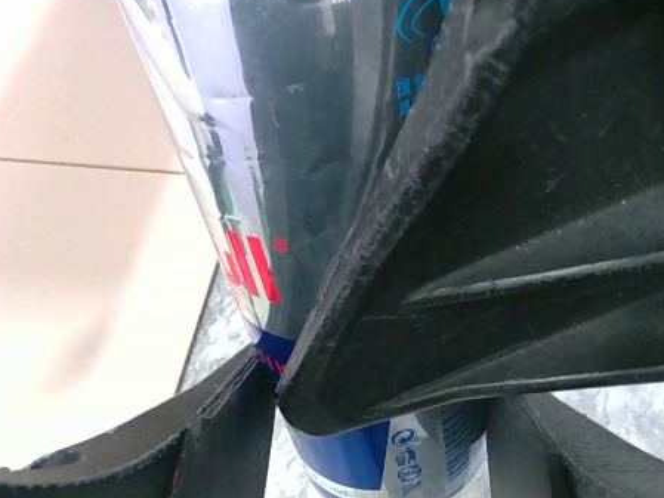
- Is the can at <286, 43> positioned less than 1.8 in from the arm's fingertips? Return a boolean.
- False
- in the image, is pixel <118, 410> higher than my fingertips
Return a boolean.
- False
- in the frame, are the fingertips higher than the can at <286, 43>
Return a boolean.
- False
